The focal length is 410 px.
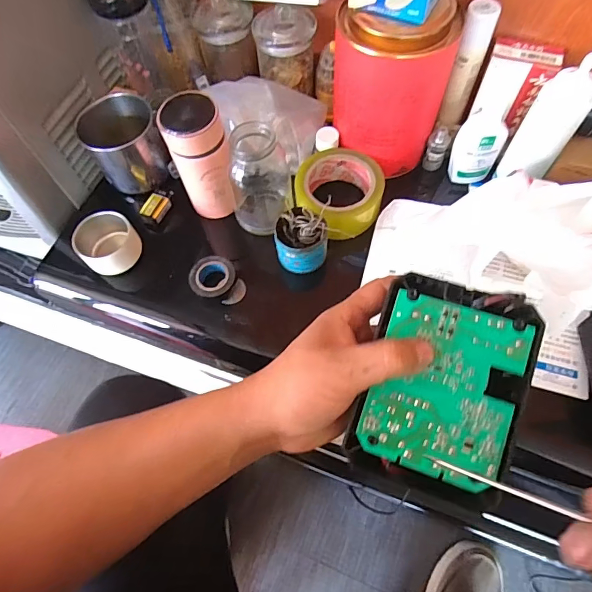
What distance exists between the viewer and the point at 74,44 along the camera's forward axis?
471 millimetres

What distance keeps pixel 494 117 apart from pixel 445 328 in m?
0.324

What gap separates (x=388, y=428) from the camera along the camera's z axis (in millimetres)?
251

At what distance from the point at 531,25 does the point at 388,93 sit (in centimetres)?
17.3

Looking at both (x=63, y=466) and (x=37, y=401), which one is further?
(x=37, y=401)

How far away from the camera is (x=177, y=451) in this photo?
0.257 meters

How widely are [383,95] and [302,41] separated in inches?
5.70

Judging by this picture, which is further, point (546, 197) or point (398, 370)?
point (546, 197)

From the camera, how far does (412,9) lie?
0.377 metres

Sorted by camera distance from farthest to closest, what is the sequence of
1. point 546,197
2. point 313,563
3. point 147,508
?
1. point 313,563
2. point 546,197
3. point 147,508

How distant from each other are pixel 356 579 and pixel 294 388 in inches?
24.15

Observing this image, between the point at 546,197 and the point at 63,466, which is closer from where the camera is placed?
the point at 63,466

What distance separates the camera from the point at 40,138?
46.9 cm

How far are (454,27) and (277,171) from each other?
22.7 cm

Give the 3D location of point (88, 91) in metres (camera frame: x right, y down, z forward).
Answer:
(-0.260, -0.256, 0.511)

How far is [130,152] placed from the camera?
0.499 m

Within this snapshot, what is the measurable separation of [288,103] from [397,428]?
439 millimetres

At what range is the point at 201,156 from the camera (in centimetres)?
43.9

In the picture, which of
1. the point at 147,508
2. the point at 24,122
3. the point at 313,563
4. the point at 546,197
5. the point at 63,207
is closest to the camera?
the point at 147,508

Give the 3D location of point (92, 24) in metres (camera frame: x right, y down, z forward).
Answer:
(-0.237, -0.317, 0.478)

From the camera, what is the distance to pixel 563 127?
0.430m

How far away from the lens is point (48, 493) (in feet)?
0.792

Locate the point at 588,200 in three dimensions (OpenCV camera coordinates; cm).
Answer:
(26.3, -8.6, 36.8)
